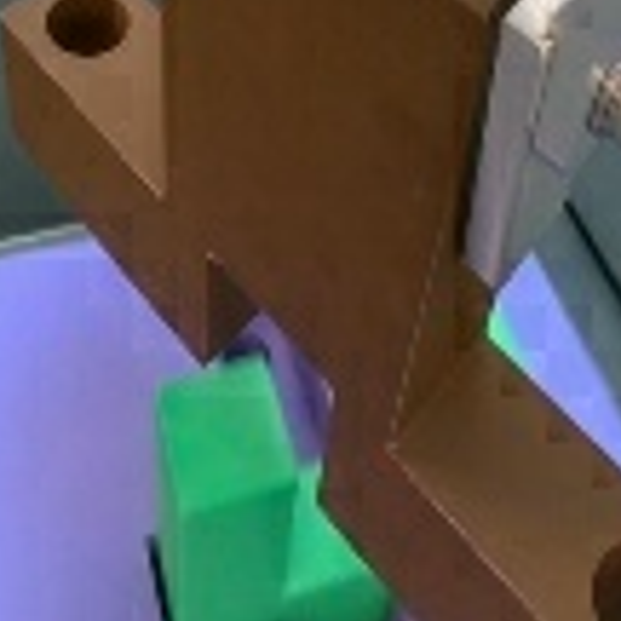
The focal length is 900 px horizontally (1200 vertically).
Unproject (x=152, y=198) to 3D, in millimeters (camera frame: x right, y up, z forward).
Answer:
(-32, 17, 183)

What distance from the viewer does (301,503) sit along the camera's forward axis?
271 millimetres

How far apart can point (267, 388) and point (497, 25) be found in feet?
0.450

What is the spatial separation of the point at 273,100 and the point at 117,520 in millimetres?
158

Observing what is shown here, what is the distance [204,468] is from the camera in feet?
0.726

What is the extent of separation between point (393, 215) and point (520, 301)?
0.711ft

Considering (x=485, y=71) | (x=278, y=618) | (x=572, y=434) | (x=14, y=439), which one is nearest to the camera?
(x=485, y=71)

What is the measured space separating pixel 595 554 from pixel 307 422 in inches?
7.05

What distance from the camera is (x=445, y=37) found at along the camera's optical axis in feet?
0.365

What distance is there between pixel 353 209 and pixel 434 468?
1.58 inches

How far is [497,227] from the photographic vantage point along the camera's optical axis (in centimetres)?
12.5

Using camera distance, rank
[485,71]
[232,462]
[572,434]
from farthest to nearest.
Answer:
[232,462], [572,434], [485,71]

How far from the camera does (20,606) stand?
0.254m

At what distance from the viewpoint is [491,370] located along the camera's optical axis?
6.64 inches

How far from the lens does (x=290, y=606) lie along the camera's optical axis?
0.849 ft

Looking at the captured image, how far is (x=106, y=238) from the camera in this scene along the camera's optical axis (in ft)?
0.676

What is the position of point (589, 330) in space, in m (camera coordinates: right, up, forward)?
(0.128, -0.007, 0.414)

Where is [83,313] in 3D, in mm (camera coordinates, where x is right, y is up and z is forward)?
(-79, -1, 311)

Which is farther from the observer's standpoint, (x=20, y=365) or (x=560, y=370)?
(x=560, y=370)

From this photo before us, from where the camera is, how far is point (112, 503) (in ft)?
0.901

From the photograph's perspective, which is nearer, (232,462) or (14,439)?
(232,462)

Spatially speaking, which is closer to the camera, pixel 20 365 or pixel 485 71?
pixel 485 71
